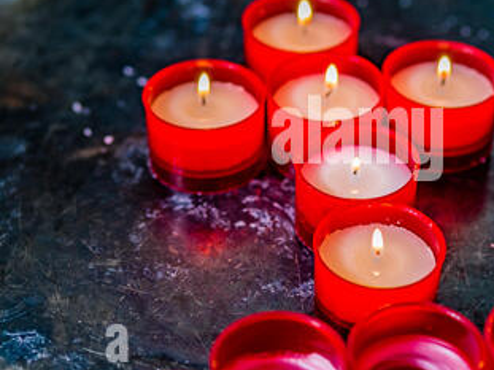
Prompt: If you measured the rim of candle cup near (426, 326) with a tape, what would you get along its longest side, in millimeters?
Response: 39

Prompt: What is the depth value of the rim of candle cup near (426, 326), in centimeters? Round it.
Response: 43

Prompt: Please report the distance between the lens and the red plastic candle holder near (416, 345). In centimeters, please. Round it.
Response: 44

